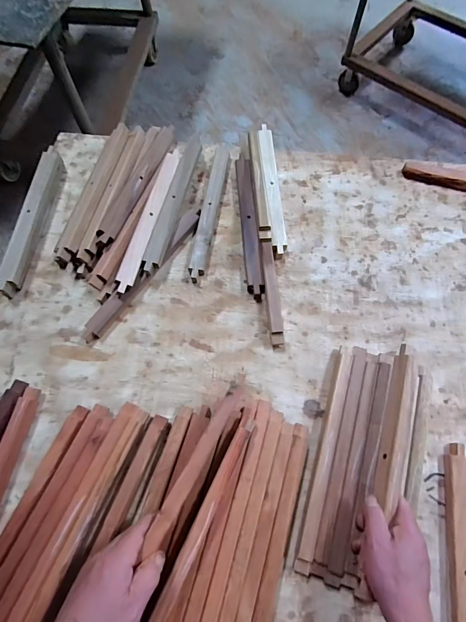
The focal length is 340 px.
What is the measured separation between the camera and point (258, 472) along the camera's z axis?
47.4cm

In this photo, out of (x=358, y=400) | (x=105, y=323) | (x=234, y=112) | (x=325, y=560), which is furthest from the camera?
(x=234, y=112)

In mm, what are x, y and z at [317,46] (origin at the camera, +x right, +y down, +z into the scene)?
(512, -1594, 2048)

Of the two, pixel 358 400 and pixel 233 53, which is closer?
pixel 358 400

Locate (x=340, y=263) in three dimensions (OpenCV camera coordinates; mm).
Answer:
(197, -87, 625)

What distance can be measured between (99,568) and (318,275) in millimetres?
516

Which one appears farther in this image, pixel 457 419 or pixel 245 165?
pixel 245 165

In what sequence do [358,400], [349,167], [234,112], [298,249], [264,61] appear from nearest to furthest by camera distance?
1. [358,400]
2. [298,249]
3. [349,167]
4. [234,112]
5. [264,61]

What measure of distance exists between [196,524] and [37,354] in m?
0.375

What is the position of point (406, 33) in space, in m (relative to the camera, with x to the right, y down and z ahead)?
(0.990, -1.584, 1.939)

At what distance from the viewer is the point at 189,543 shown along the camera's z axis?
418 millimetres

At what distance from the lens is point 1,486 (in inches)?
19.00

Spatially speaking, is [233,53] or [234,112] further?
[233,53]

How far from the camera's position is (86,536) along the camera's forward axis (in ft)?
1.486

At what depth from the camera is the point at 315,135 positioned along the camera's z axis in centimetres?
173.3

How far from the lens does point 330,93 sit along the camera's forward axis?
1.839m

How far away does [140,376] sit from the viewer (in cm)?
55.2

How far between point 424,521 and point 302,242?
474 millimetres

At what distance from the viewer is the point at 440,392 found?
54.2cm

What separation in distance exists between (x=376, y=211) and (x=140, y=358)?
20.62 inches

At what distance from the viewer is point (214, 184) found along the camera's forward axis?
67.6 cm

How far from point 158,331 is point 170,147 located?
1.322ft

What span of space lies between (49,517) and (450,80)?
8.534ft
